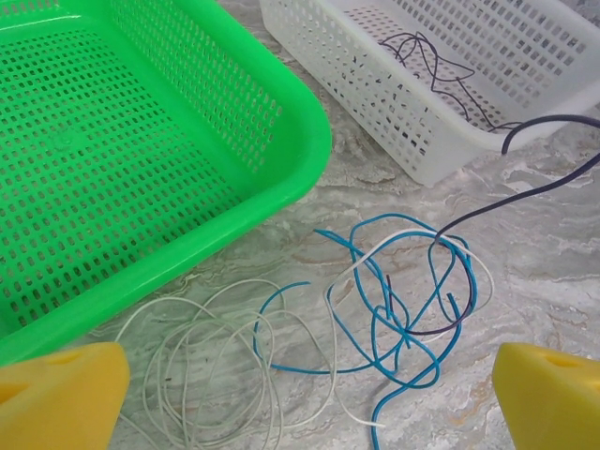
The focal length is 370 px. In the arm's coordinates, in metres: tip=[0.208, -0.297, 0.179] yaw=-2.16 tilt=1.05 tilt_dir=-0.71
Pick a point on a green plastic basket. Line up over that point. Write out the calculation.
Green plastic basket: at (281, 141)
Where the gripper would land: (254, 425)
Gap right in the picture ≈ -0.002 m
Gap up in the picture ≈ 0.168 m
Picture right, in the arm's axes = (cos(yaw), sin(yaw)) = (cos(-2.16), sin(-2.16)) = (-0.556, -0.831)
Picture up, in the arm's axes = (-sin(yaw), cos(yaw)) = (0.831, -0.556)
Move = gap right * picture right + gap up * picture up = -0.002 * (-0.556, -0.831) + 0.168 * (0.831, -0.556) = (0.141, -0.092) m
New position = tip + move = (0.208, -0.297) + (0.141, -0.092) = (0.349, -0.389) m
Length of the move = sqrt(0.141^2 + (-0.092)^2) = 0.168 m
Lined up before moving (within 0.02 m)? 0.168 >= 0.02, so no
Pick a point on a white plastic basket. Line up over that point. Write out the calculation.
White plastic basket: at (412, 121)
Where the gripper would land: (254, 425)
Gap right in the picture ≈ 0.102 m
Gap up in the picture ≈ 0.211 m
Picture right, in the arm's axes = (cos(yaw), sin(yaw)) = (cos(-2.16), sin(-2.16)) = (-0.556, -0.831)
Picture up, in the arm's axes = (-sin(yaw), cos(yaw)) = (0.831, -0.556)
Move = gap right * picture right + gap up * picture up = 0.102 * (-0.556, -0.831) + 0.211 * (0.831, -0.556) = (0.119, -0.202) m
New position = tip + move = (0.208, -0.297) + (0.119, -0.202) = (0.327, -0.499) m
Length of the move = sqrt(0.119^2 + (-0.202)^2) = 0.234 m
Lined up before moving (within 0.02 m)? 0.234 >= 0.02, so no
